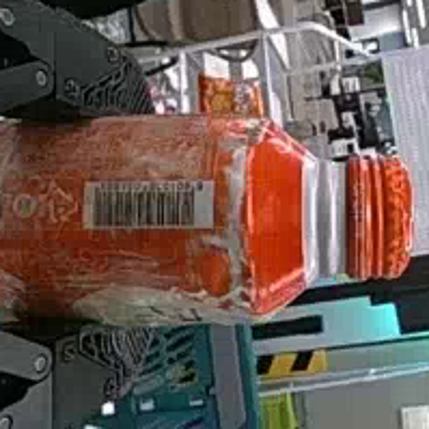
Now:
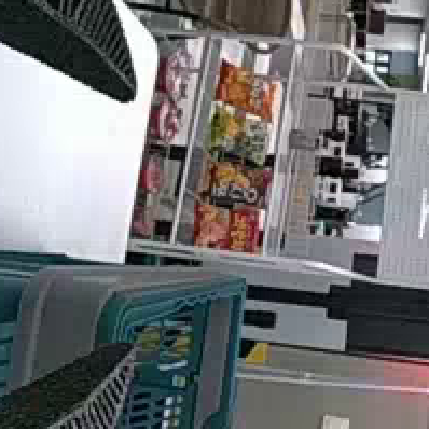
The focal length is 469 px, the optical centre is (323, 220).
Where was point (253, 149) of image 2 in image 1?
hidden
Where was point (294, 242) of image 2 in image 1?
hidden
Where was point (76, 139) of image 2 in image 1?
hidden
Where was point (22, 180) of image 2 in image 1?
out of view
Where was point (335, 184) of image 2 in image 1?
hidden
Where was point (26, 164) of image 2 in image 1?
out of view
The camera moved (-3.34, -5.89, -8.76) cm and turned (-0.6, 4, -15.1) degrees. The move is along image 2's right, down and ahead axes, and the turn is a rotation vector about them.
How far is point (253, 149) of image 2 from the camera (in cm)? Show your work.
Match in image 1: hidden, so can't triangulate
Estimated depth ≈ 163.1 cm
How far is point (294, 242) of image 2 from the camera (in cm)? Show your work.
Match in image 1: hidden, so can't triangulate
Estimated depth ≈ 218.8 cm
